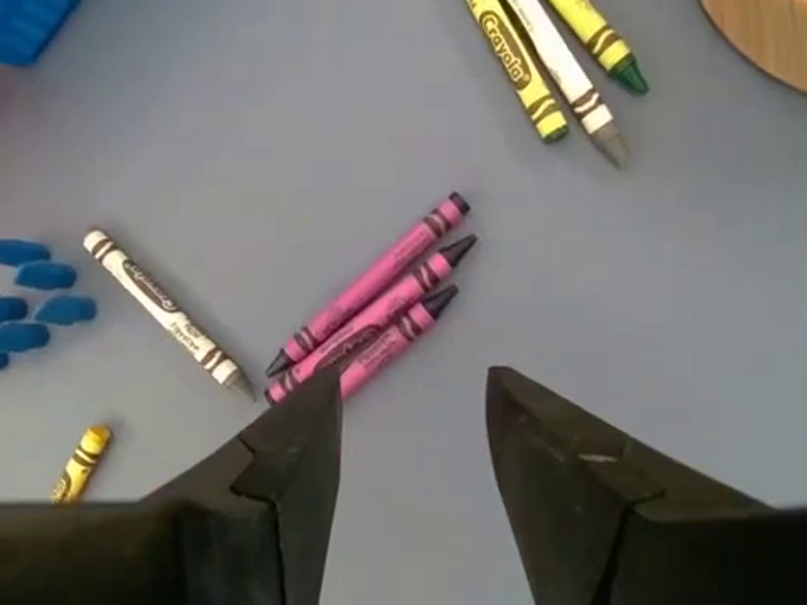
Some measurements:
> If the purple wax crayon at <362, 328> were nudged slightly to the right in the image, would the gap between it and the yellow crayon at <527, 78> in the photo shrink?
yes
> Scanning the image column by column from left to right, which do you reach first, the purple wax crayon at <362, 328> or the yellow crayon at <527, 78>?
the purple wax crayon
